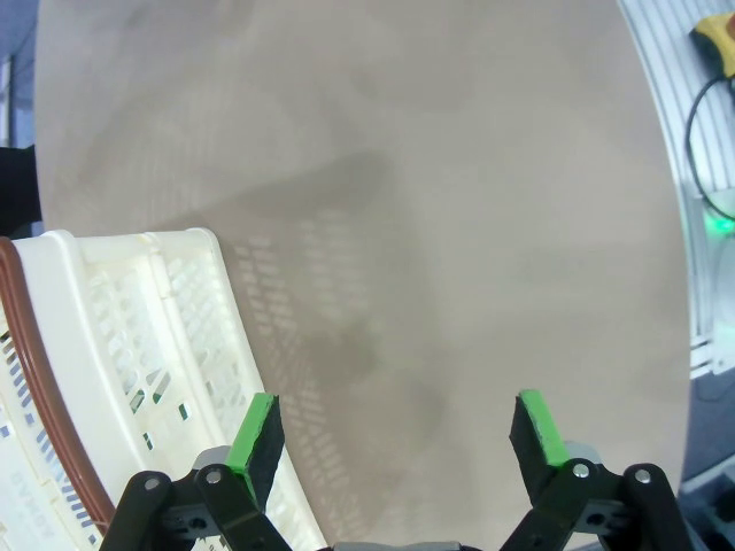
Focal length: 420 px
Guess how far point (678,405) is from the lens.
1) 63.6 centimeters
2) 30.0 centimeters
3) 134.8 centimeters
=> 2)
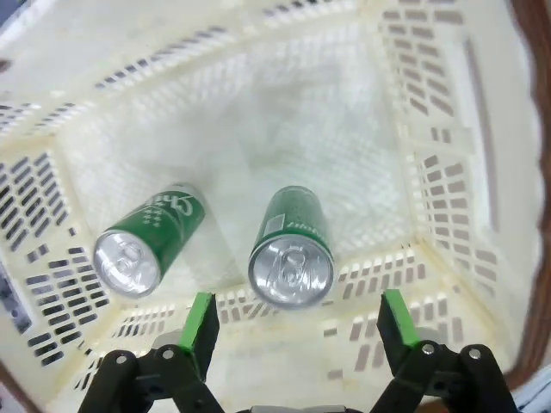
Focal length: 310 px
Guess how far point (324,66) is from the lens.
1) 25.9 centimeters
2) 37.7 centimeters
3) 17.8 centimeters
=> 1)
